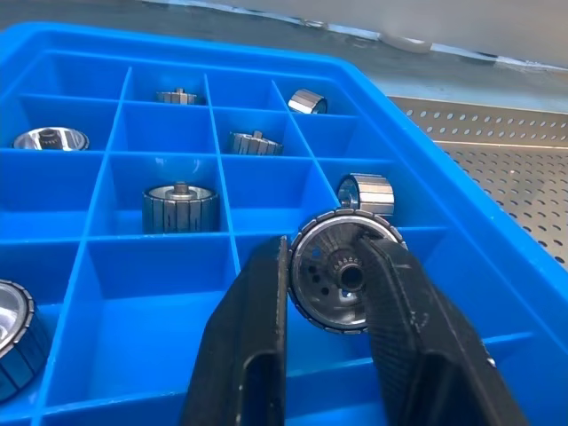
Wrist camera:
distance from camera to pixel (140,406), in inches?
3.4 inches.
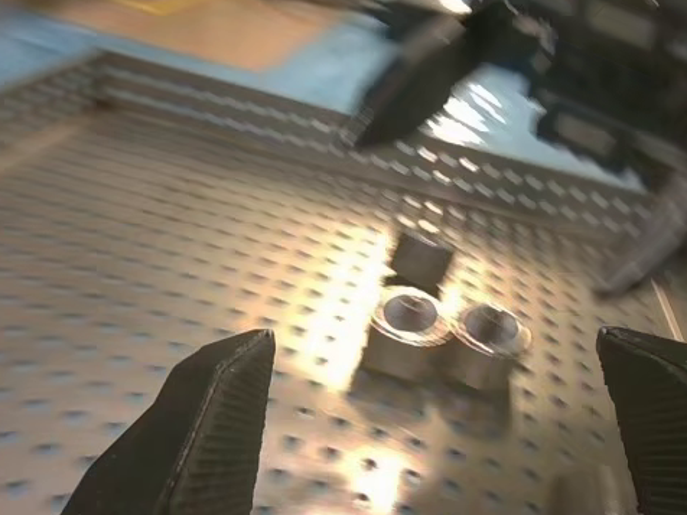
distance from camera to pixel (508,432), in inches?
8.8 inches.
